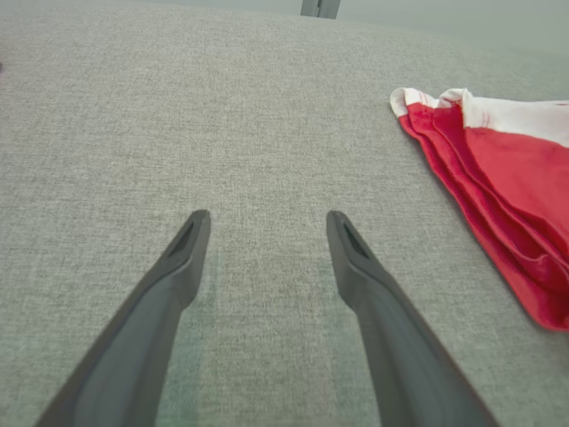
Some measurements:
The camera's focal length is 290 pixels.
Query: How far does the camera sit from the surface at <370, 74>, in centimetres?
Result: 22.3 cm.
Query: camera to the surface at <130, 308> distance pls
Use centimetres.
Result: 6.3 cm.
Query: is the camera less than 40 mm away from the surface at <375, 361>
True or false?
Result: False.
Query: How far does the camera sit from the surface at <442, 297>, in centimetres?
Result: 12.9 cm.
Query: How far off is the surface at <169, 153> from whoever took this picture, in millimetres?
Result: 146 mm.
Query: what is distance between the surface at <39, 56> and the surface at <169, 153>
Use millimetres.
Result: 144 mm.
